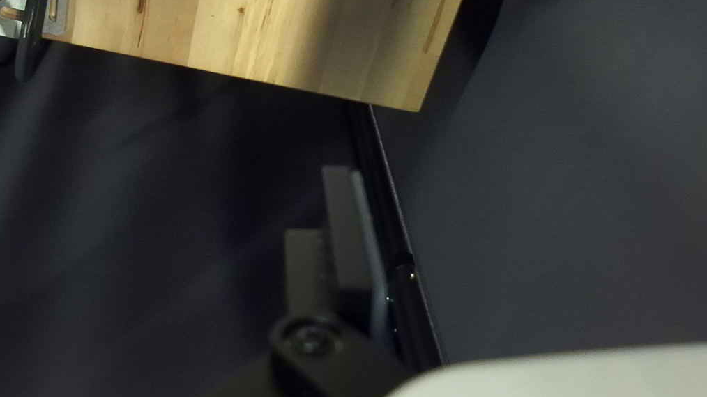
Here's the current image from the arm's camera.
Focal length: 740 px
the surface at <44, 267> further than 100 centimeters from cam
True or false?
false
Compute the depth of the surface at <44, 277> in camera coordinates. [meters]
0.645 meters
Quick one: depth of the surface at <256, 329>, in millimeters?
670 millimeters
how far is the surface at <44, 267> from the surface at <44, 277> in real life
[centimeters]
1.2 centimeters
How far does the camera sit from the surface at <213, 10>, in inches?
21.5 inches
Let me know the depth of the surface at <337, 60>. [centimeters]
58.0 centimeters
